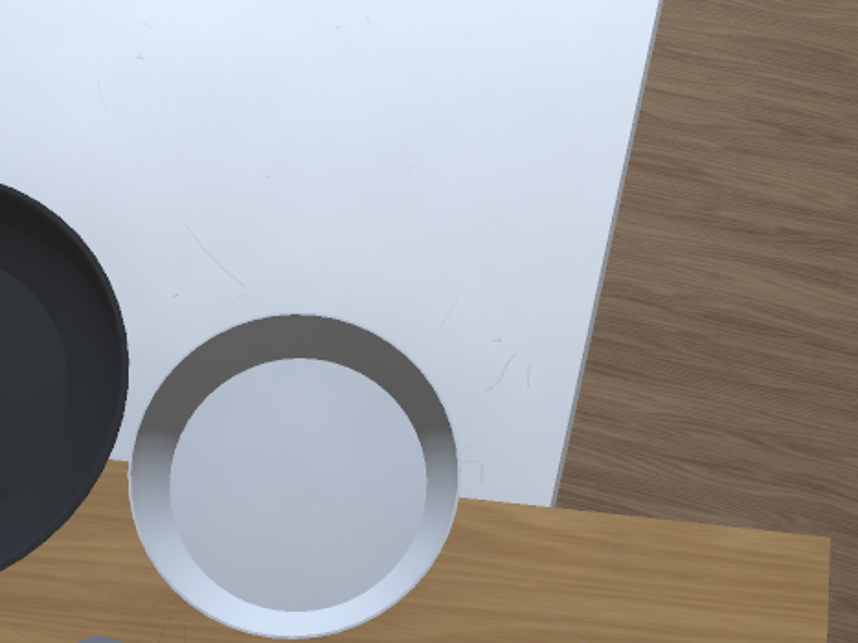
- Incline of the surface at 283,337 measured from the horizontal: 63°
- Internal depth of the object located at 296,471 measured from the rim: 2cm
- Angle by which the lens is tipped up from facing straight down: 18°
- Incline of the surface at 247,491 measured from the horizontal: 0°
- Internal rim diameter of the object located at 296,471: 12cm
